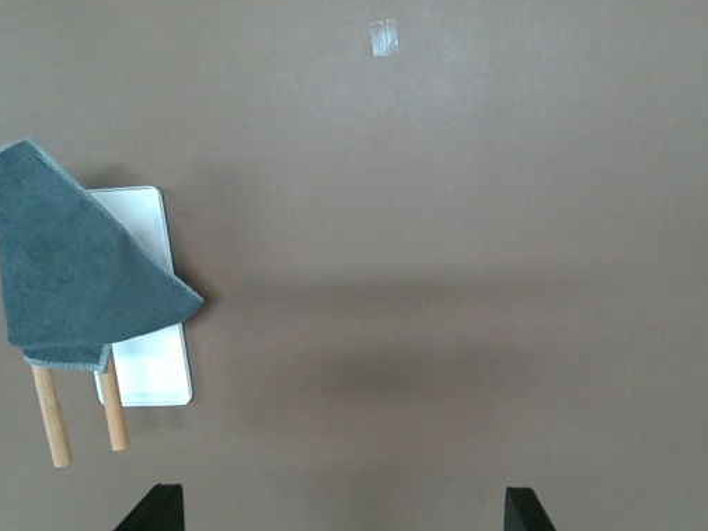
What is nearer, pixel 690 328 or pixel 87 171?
pixel 690 328

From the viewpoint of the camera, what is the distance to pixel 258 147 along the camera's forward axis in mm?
546

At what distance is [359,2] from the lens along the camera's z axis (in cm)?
50.8

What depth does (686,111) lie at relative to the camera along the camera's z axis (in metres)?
0.491

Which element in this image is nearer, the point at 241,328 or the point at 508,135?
the point at 508,135

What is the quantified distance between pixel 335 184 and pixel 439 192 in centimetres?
10.2

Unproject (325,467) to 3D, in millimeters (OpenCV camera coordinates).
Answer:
(-32, 229, 606)

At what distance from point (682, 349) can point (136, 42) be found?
2.035 feet

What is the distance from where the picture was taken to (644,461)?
559 millimetres

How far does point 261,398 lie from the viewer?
1.963ft

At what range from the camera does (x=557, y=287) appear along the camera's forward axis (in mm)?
536

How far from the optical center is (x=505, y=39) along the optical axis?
0.499 meters

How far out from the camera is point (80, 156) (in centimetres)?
57.0

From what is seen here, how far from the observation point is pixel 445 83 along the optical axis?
1.681 feet

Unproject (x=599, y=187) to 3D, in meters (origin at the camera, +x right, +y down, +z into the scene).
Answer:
(0.236, -0.075, 0.513)

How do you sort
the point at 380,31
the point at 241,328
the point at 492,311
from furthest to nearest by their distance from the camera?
the point at 241,328
the point at 492,311
the point at 380,31

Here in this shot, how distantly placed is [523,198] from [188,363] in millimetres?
395

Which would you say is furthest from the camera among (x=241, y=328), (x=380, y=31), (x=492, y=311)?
(x=241, y=328)

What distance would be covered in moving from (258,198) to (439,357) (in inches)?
9.77

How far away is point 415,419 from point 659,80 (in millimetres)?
410

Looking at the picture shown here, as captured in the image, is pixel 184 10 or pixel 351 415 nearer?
pixel 184 10

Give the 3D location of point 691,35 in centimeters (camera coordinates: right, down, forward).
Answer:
(30.3, -20.6, 47.8)

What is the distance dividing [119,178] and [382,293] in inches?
11.51
